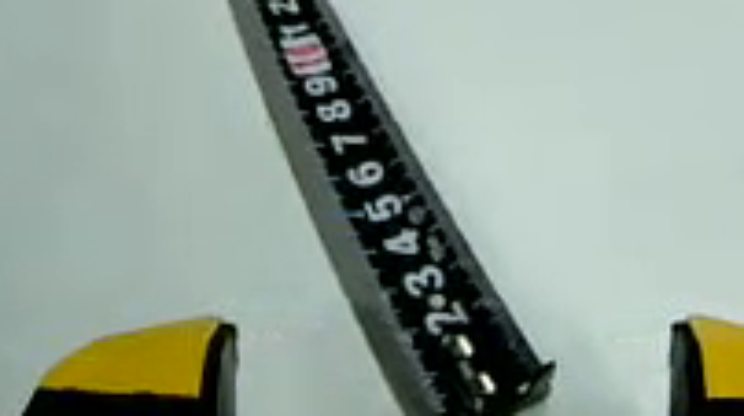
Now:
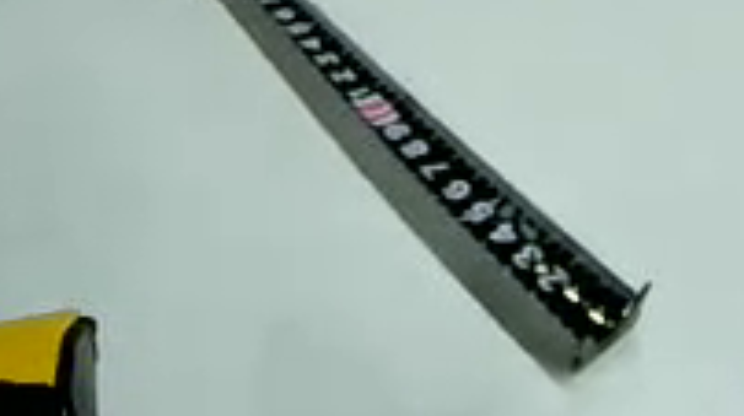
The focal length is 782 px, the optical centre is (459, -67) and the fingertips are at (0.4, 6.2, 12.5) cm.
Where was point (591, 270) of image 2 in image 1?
[497, 320]
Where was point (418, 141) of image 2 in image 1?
[341, 102]
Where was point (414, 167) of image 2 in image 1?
[323, 135]
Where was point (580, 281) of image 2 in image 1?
[479, 330]
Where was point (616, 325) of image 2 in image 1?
[510, 400]
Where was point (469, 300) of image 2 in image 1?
[350, 319]
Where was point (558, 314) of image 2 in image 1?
[432, 368]
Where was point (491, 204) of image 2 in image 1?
[401, 201]
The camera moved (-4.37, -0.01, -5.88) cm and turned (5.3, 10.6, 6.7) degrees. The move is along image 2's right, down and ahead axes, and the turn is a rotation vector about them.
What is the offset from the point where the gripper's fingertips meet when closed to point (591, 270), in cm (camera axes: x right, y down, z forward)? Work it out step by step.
In image 1: (497, 320)
Lens distortion: significant, but it mostly cancels in the depth
Without the rotation = (497, 320) rotated by (-5.3, -10.6, -6.7) degrees = (402, 417)
Shift in x = 402 − 591 = -189 px
Pixels from centre = 402 − 459 = -57 px
Depth = (focal length × move right − pixels from centre × move ahead) / shift = (782 × (-4.37) − (-57) × (-5.88)) / (-189) = (-3417.34 − 335.16) / (-189) = -3752.5 / (-189) = 19.9 cm
Right of the camera ≈ 3.7 cm
Down from the camera ≈ 9.3 cm
Offset = (right, down, depth) − fingertips = (3.7, 9.3, 19.9) − (0.4, 6.2, 12.5) = (3.3, 3.1, 7.4) cm
Between the fingers? no
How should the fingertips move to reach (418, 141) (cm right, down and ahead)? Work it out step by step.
In image 1: (341, 102)
Lens distortion: small
Without the rotation = (341, 102) rotated by (-5.3, -10.6, -6.7) degrees = (209, 212)
Shift in x = 209 − 418 = -209 px
Pixels from centre = 209 − 459 = -250 px
Depth = (focal length × move right − pixels from centre × move ahead) / shift = (782 × (-4.37) − (-250) × (-5.88)) / (-209) = (-3417.34 − 1470) / (-209) = -4887.34 / (-209) = 23.4 cm
Right of the camera ≈ -1.3 cm
Down from the camera ≈ 6.4 cm
Offset = (right, down, depth) − fingertips = (-1.3, 6.4, 23.4) − (0.4, 6.2, 12.5) = (-1.7, 0.2, 10.9) cm
Between the fingers? no
